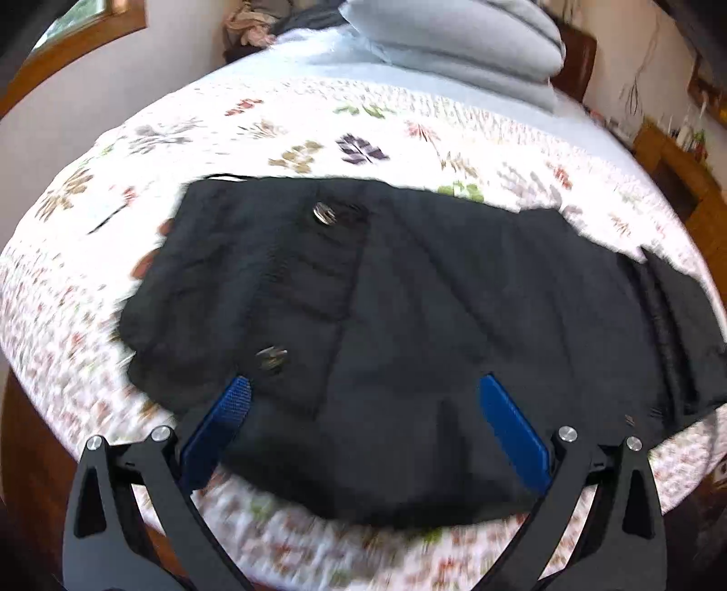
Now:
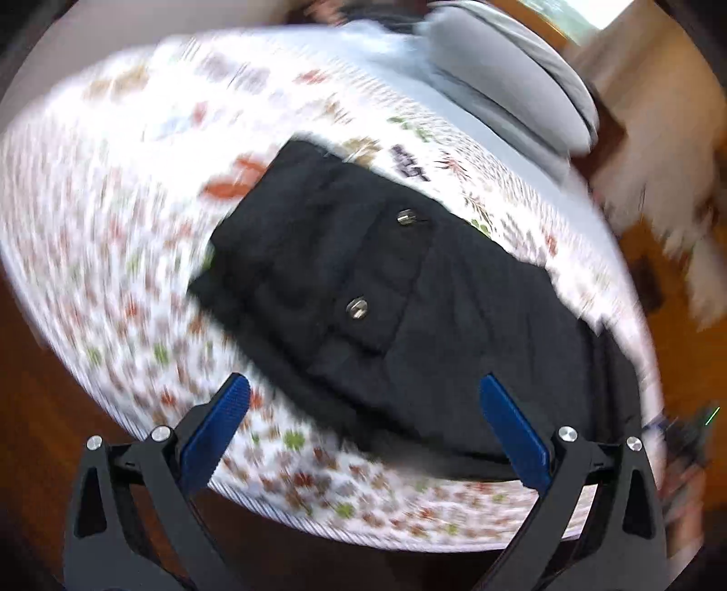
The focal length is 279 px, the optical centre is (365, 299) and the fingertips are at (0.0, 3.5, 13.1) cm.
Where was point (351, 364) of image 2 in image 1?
[277, 431]
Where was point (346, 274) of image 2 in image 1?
[249, 321]
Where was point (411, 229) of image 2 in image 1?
[337, 229]
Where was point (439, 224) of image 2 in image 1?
[376, 209]
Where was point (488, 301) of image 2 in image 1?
[475, 287]
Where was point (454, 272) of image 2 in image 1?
[413, 264]
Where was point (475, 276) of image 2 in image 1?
[447, 260]
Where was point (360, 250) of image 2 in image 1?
[262, 284]
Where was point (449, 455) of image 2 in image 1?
[453, 490]
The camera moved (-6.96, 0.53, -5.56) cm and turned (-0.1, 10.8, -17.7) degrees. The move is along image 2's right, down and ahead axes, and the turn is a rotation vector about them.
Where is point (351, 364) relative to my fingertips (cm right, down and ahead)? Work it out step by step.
In image 1: (277, 431)
Lens distortion: significant, but it mostly cancels in the depth
Without the rotation = (277, 431) rotated by (0.1, -10.8, 17.7) degrees = (175, 398)
Shift in x = 175 − 351 = -176 px
Pixels from centre = 175 − 365 = -190 px
Depth = (focal length × move right − pixels from centre × move ahead) / shift = (279 × (-6.96) − (-190) × (-5.56)) / (-176) = (-1941.84 − 1056.4) / (-176) = -2998.24 / (-176) = 17.0 cm
Right of the camera = (x − centre x) × depth / focal length = (351 − 365) × 17.0 / 279 = -0.9 cm
Down from the camera = (y − centre y) × depth / focal length = (364 − 299) × 17.0 / 279 = 4.0 cm
From the fingertips = (right, down, depth) − fingertips = (-0.9, 4.0, 17.0) − (0.0, 3.5, 13.1) = (-0.9, 0.5, 3.9) cm
Would the fingertips close on that exact spot? no
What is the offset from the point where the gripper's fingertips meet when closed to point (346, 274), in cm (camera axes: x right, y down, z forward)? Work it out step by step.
In image 1: (249, 321)
Lens distortion: small
Without the rotation = (249, 321) rotated by (0.1, -10.8, 17.7) degrees = (181, 274)
Shift in x = 181 − 346 = -165 px
Pixels from centre = 181 − 365 = -184 px
Depth = (focal length × move right − pixels from centre × move ahead) / shift = (279 × (-6.96) − (-184) × (-5.56)) / (-165) = (-1941.84 − 1023.04) / (-165) = -2964.88 / (-165) = 18.0 cm
Right of the camera = (x − centre x) × depth / focal length = (346 − 365) × 18.0 / 279 = -1.2 cm
Down from the camera = (y − centre y) × depth / focal length = (274 − 299) × 18.0 / 279 = -1.6 cm
From the fingertips = (right, down, depth) − fingertips = (-1.2, -1.6, 18.0) − (0.0, 3.5, 13.1) = (-1.2, -5.1, 4.9) cm
Would the fingertips close on that exact spot? no
